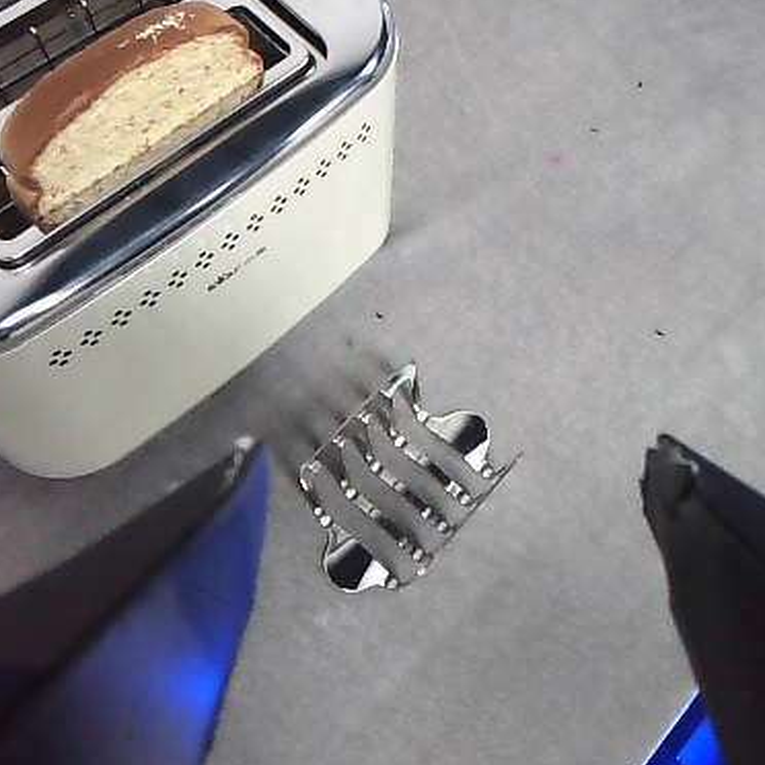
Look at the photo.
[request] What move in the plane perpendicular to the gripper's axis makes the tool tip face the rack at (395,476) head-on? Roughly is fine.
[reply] left by 3 centimeters / down by 20 centimeters
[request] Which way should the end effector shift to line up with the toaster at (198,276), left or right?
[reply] left
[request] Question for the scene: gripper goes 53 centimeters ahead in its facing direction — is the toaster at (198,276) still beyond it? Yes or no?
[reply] no
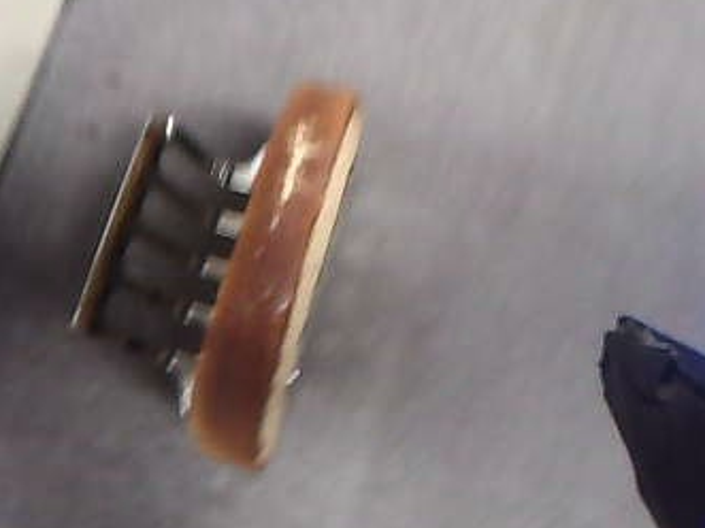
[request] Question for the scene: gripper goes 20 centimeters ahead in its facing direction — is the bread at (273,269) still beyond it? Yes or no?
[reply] no
